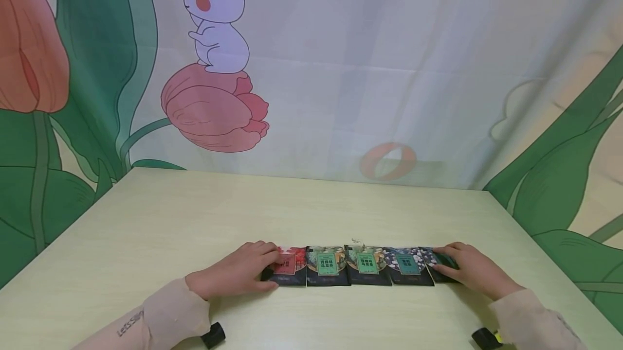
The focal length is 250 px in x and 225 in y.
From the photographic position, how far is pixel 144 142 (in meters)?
0.634

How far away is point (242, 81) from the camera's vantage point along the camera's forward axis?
524 mm

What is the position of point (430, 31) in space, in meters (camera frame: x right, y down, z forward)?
(0.221, -0.298, 0.467)

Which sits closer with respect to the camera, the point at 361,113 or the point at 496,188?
the point at 361,113

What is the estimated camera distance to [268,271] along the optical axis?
0.450 meters

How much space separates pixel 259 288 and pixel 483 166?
66.0 cm

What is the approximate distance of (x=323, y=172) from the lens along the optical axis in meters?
0.678

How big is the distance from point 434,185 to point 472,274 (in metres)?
0.359

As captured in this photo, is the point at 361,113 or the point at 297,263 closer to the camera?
the point at 297,263

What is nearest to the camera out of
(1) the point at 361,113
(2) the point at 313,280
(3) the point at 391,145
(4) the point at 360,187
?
(2) the point at 313,280

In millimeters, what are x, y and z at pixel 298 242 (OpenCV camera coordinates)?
(-26, 151, 509)

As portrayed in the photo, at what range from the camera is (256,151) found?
2.102 ft

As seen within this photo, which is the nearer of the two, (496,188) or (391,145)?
(391,145)

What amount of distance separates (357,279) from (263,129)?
1.349 feet

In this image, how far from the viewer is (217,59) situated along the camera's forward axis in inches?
19.61

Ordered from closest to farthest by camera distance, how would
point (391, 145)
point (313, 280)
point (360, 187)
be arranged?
point (313, 280) < point (391, 145) < point (360, 187)

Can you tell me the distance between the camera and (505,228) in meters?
0.610

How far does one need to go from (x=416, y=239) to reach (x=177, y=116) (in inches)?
24.49

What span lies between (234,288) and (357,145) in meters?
0.435

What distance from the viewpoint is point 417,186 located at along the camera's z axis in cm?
72.3

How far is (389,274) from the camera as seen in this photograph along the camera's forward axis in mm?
465

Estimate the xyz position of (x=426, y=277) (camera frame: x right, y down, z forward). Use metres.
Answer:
(0.215, 0.212, 0.470)

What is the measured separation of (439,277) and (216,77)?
2.036 feet
